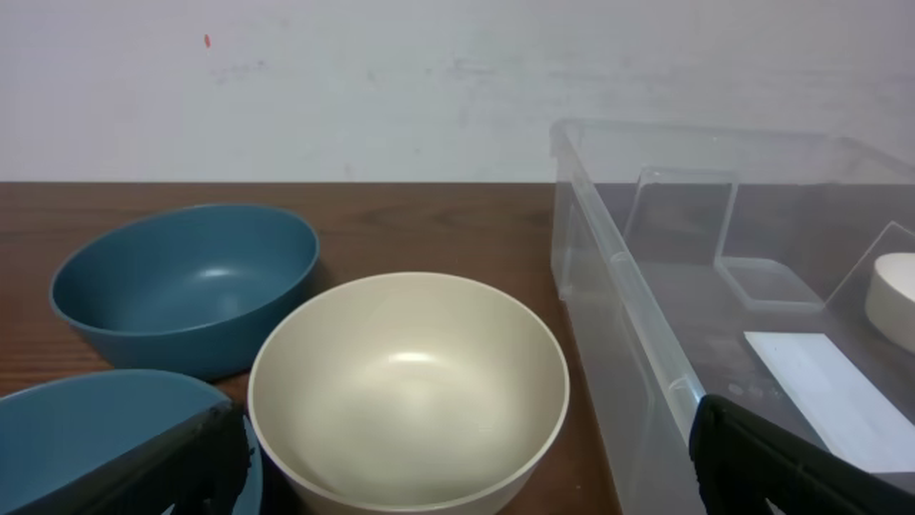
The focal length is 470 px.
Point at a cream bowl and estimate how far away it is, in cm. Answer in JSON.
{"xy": [408, 386], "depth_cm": 31.9}
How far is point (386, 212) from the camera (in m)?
0.542
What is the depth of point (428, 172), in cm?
61.9
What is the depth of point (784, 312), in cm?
40.5
